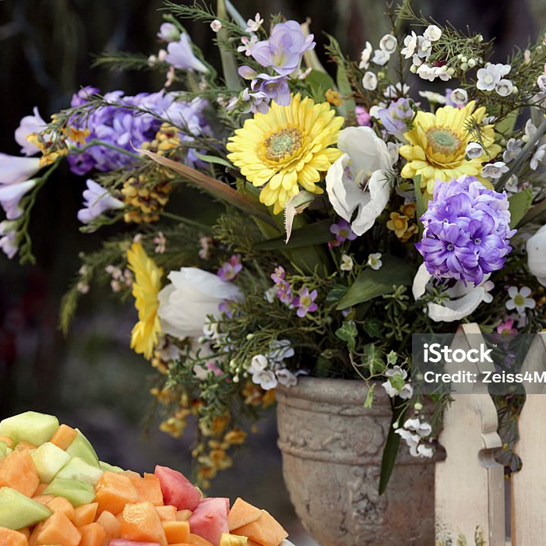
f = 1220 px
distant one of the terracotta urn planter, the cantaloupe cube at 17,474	The terracotta urn planter
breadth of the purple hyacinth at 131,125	7 centimetres
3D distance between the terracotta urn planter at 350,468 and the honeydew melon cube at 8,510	31 centimetres
